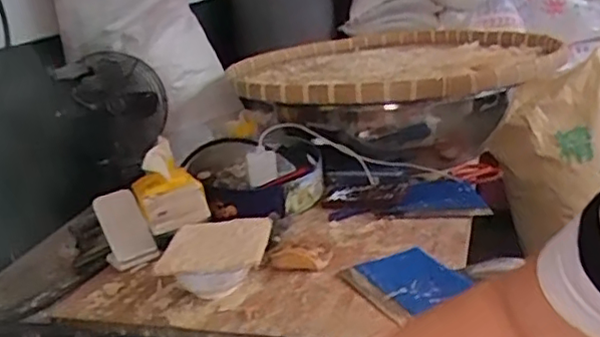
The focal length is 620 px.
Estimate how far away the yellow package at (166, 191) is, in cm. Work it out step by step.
Endpoints: (160, 135), (202, 222)
Real span ≈ 16.1 cm
Span in pixels = sqrt((202 - 160)^2 + (222 - 135)^2) = 97 px
Distance from the camera = focal length * real span / span in pixels = 620 * 16.1 / 97 = 102.9 cm
